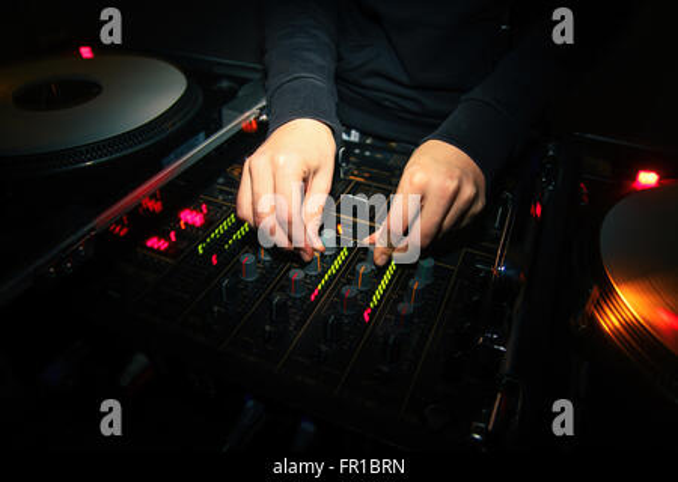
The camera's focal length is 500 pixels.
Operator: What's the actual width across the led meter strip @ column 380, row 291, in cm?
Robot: 0.6
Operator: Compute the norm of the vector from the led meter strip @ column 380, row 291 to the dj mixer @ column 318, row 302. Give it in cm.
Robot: 5.0
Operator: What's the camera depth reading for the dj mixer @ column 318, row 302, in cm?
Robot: 38.7
